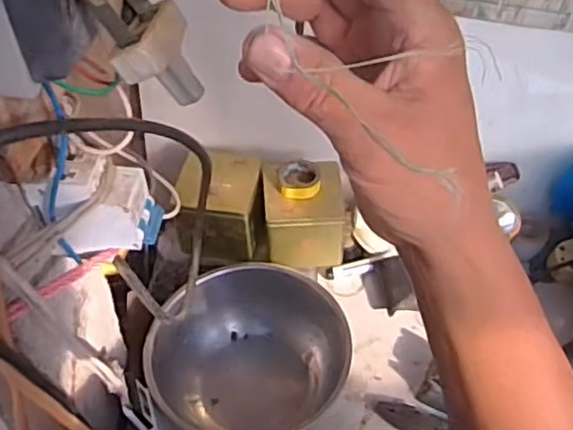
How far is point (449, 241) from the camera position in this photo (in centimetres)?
26.9

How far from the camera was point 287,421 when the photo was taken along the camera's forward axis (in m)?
0.678

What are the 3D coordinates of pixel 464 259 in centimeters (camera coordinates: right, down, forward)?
(7.8, 2.0, 27.7)

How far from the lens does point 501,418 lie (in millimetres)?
323

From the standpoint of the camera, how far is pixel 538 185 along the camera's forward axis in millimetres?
801

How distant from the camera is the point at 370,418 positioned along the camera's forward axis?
668 millimetres

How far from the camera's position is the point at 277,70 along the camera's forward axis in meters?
0.245

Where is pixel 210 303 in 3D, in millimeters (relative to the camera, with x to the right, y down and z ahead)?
(-81, 98, 714)

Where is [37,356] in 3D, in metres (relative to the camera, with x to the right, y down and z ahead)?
(-0.173, 0.100, 0.471)

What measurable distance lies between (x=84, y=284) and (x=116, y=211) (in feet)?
0.457

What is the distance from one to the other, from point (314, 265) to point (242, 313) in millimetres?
102

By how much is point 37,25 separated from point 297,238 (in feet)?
1.403

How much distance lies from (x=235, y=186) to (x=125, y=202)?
28.6cm

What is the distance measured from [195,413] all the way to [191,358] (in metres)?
0.059

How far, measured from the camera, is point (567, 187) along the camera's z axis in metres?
0.768

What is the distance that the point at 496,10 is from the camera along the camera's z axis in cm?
70.5

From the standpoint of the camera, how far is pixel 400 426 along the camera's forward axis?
0.653 meters
